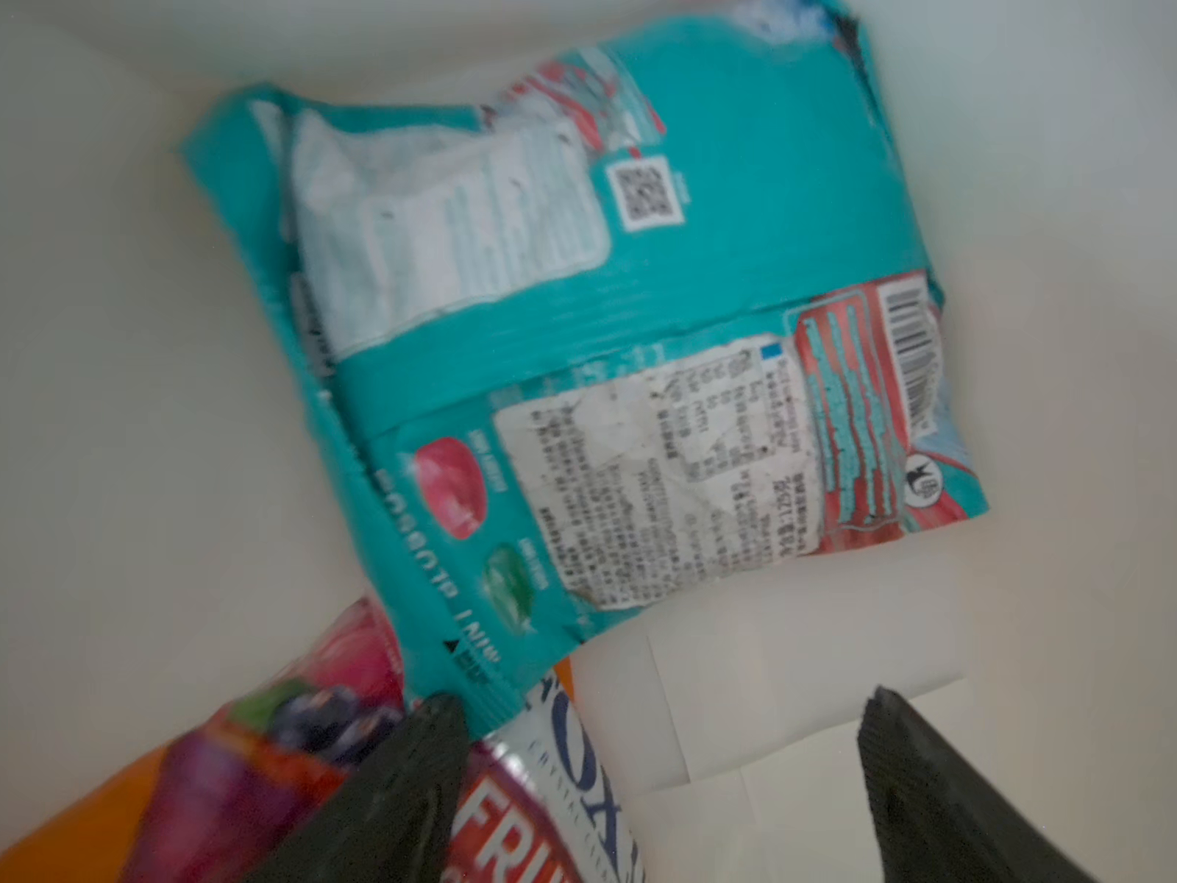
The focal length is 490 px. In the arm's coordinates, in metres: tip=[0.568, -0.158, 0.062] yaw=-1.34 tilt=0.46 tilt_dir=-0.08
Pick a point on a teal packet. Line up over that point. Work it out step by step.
Teal packet: pixel (601, 296)
Spot straight below the gripper: (640, 635)
Error right in the picture ≈ -0.012 m
Error up in the picture ≈ 0.073 m
Picture right, in the arm's axes = (cos(yaw), sin(yaw)) = (cos(-1.34), sin(-1.34)) = (0.229, -0.973)
Picture up, in the arm's axes = (-sin(yaw), cos(yaw)) = (0.973, 0.229)
Move = error right × picture right + error up × picture up = -0.012 × (0.229, -0.973) + 0.073 × (0.973, 0.229) = (0.068, 0.028) m
Target = tip + move = (0.568, -0.158) + (0.068, 0.028) = (0.636, -0.130) m
Distance to move = √(0.068² + 0.028²) = 0.074 m
Lined up already (within 0.02 m)? 0.074 ≥ 0.02, so no
